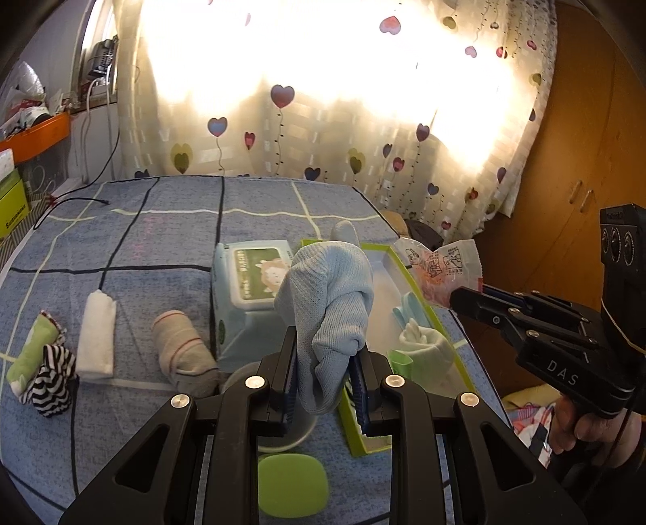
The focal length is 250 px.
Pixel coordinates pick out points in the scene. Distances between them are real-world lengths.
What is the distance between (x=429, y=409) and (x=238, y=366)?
6.63 inches

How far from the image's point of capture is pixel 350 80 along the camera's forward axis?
499 millimetres

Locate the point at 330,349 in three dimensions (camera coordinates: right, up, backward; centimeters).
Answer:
(0.3, -2.9, -8.8)

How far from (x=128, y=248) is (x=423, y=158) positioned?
868 millimetres

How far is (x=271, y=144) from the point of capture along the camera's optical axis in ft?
1.940

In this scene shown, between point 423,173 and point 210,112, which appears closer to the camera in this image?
point 210,112

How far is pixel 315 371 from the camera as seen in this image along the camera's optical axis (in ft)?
0.297

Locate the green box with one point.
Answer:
(420, 299)

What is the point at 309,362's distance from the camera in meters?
0.094

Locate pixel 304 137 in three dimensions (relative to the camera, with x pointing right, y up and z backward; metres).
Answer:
(-0.042, 0.342, -0.574)

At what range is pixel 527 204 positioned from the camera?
26.85 inches

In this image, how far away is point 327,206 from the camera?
0.522 metres

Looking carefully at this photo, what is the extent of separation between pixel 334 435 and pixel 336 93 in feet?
2.233

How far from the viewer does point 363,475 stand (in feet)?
0.539

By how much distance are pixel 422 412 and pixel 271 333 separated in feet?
0.502

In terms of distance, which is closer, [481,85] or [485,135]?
[481,85]

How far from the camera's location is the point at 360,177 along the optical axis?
692mm

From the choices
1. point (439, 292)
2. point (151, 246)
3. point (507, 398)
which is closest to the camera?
point (439, 292)
